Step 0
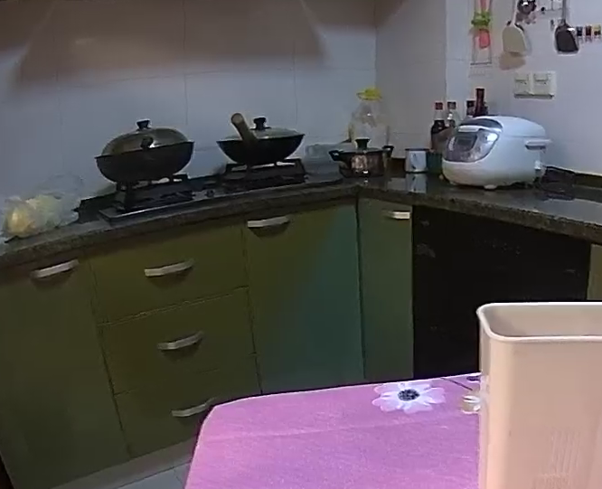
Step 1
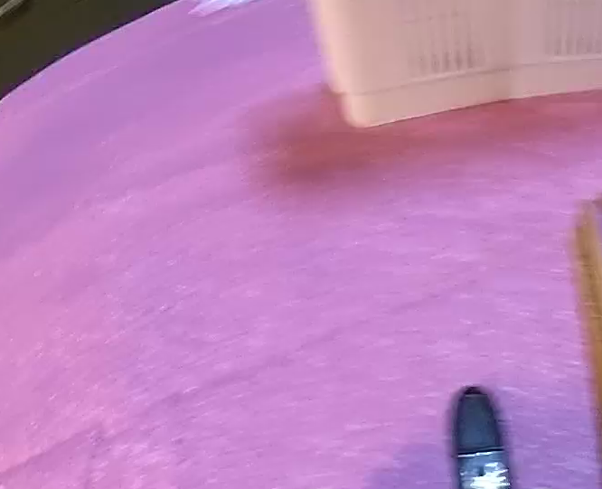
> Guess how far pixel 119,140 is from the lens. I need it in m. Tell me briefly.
Measured from the camera, pixel 119,140 is 0.27 meters away.
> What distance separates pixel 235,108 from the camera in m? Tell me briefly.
The camera's distance to pixel 235,108 comes out to 0.26 meters.
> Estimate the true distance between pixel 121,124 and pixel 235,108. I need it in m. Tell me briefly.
The distance separating pixel 121,124 and pixel 235,108 is roughly 0.07 meters.
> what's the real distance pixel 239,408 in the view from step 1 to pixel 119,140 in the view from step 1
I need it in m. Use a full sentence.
The direct distance between pixel 239,408 in the view from step 1 and pixel 119,140 in the view from step 1 works out to 0.18 meters.
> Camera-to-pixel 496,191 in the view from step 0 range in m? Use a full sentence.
The camera depth at pixel 496,191 in the view from step 0 is 1.50 meters.
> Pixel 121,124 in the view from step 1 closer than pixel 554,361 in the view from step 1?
No
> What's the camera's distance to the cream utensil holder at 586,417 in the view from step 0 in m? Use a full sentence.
Looking through the camera, the cream utensil holder at 586,417 in the view from step 0 is about 0.30 meters away.
